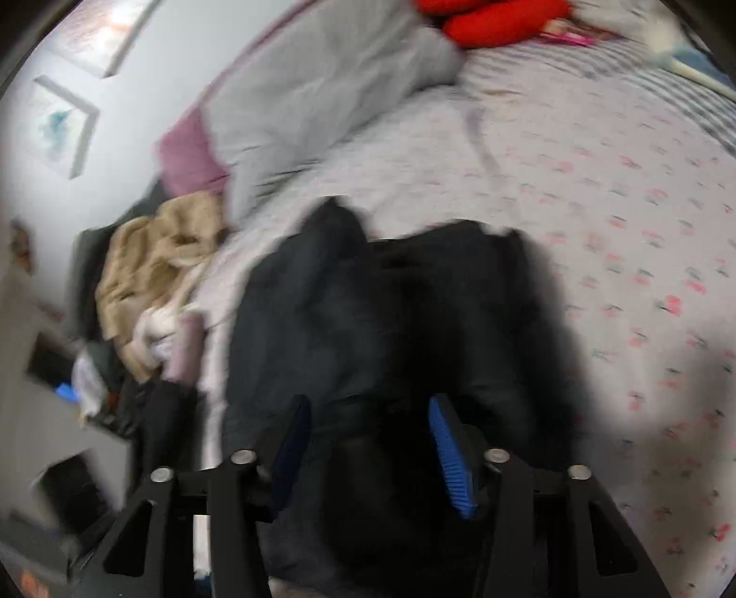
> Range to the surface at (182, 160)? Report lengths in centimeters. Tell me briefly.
Measured from the camera, the surface at (182, 160) is 87.9 centimeters away.
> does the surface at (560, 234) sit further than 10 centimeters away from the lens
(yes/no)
yes
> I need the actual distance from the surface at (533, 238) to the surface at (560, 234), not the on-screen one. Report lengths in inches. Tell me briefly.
Between the surface at (533, 238) and the surface at (560, 234), the distance is 1.1 inches.
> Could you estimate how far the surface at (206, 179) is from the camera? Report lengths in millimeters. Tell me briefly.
In camera coordinates, the surface at (206, 179) has a depth of 925 millimeters.
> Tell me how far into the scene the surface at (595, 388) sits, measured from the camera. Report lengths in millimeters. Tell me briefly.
From the lens, the surface at (595, 388) is about 145 millimeters away.
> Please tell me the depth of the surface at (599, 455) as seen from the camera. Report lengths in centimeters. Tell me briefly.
The surface at (599, 455) is at a depth of 12.2 centimeters.
